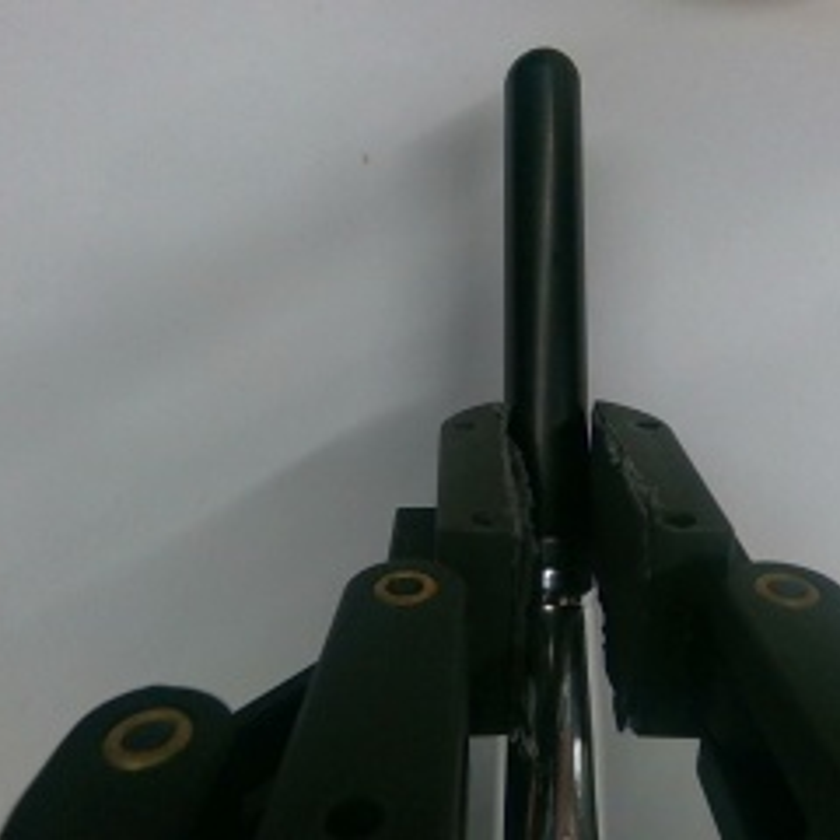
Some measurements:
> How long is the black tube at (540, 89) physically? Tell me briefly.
The longest measurement of the black tube at (540, 89) is around 6.4 cm.
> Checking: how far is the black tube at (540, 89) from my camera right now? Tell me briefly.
The range from the camera to the black tube at (540, 89) is 9.4 cm.
